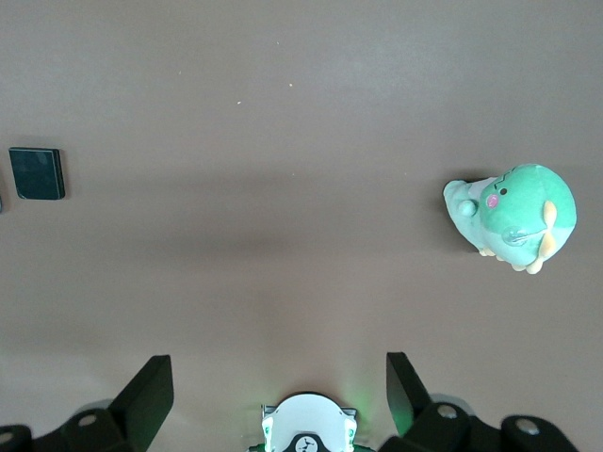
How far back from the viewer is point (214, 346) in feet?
2.259

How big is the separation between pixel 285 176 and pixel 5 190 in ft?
1.581

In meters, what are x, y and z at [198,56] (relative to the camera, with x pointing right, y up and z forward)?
(-0.157, 0.255, 0.540)

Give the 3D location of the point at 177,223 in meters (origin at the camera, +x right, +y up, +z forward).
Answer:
(-0.214, 0.007, 0.620)

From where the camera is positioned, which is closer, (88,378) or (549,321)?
(549,321)

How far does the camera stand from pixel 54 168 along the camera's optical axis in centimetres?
58.4

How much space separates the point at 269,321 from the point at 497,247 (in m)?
0.400

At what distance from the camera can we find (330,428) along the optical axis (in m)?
0.662

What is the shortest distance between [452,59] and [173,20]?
1.347 ft

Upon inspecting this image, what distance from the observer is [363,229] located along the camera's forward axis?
1.994 feet

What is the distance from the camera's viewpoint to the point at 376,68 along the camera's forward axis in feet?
1.754

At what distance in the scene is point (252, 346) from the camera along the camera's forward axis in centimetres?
68.5

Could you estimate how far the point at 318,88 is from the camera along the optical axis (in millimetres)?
547

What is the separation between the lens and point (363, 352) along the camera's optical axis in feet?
2.225

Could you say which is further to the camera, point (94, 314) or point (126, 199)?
point (94, 314)

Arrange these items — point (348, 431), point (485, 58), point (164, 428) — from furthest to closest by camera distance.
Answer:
point (164, 428)
point (348, 431)
point (485, 58)

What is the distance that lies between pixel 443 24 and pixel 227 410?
779 millimetres

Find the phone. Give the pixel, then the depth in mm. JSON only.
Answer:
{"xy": [37, 173], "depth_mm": 588}
